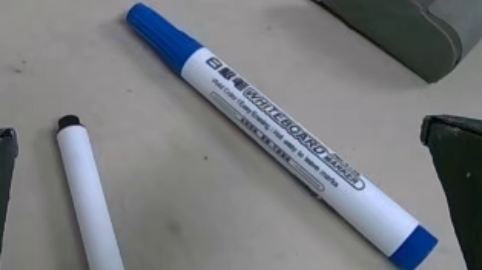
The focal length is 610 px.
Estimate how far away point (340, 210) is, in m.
0.162
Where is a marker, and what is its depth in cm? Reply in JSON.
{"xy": [390, 227], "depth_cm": 15.4}
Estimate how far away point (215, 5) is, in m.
0.211
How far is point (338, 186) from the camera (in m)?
0.161
